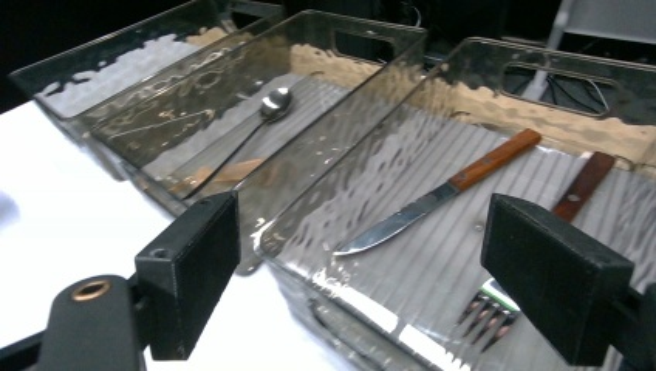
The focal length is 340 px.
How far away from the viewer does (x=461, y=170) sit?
0.27m

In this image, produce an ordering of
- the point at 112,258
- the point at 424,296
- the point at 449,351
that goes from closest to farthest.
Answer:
1. the point at 449,351
2. the point at 424,296
3. the point at 112,258

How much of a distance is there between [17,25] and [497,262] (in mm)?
730

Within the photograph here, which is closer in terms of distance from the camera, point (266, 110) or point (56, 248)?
point (56, 248)

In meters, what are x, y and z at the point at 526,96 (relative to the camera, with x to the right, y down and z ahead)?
(0.843, -0.377, 1.416)

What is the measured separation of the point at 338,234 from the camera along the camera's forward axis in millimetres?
240

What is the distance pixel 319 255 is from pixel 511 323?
123 mm

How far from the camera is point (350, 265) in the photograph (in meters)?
0.24

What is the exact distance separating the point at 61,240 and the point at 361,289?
0.26 metres

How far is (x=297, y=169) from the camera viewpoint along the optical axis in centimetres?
23.4

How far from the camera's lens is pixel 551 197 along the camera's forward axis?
10.06 inches

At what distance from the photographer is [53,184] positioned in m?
0.34

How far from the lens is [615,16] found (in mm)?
1188

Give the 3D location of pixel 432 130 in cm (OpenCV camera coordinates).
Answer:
(9.6, -5.1, 30.9)

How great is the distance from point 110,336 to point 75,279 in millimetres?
270

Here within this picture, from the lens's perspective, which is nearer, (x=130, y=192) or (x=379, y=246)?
(x=379, y=246)

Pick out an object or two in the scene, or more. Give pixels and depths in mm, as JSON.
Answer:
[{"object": "wooden-handled knife", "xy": [443, 192], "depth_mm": 262}, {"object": "spoon", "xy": [266, 108], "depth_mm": 358}, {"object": "fork", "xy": [585, 184], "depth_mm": 249}]

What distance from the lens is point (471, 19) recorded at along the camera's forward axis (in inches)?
55.46
